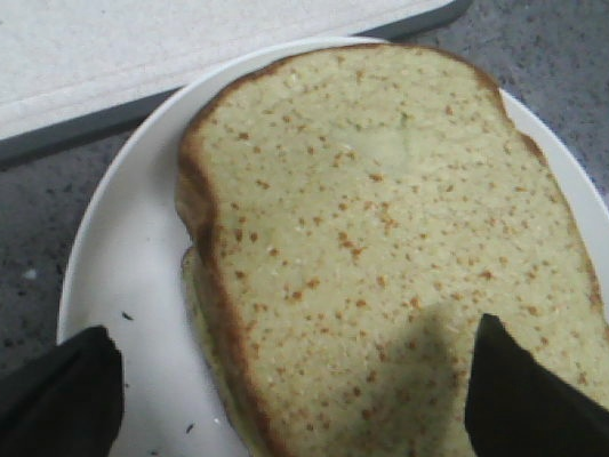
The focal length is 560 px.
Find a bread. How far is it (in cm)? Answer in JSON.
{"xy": [368, 206], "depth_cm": 14.3}
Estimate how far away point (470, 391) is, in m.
0.111
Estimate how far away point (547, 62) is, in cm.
23.2
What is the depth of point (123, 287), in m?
0.153
